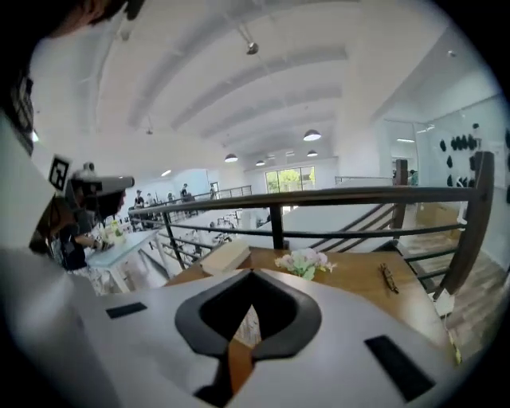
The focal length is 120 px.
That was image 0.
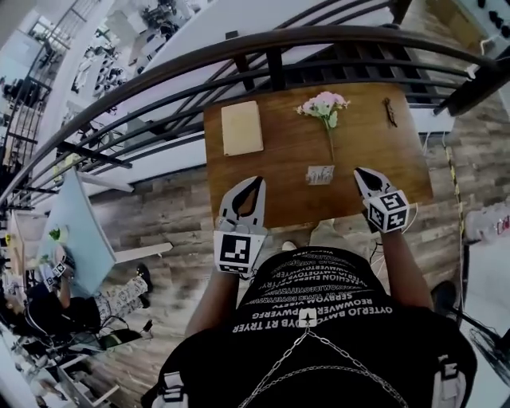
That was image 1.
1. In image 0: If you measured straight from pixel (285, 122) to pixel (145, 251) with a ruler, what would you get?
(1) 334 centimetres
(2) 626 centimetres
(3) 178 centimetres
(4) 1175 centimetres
(2) 626 centimetres
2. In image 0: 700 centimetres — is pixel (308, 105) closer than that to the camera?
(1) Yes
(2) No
(1) Yes
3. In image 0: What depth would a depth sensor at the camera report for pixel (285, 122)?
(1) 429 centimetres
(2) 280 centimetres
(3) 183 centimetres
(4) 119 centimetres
(1) 429 centimetres
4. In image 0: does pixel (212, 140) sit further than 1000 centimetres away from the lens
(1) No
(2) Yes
(1) No
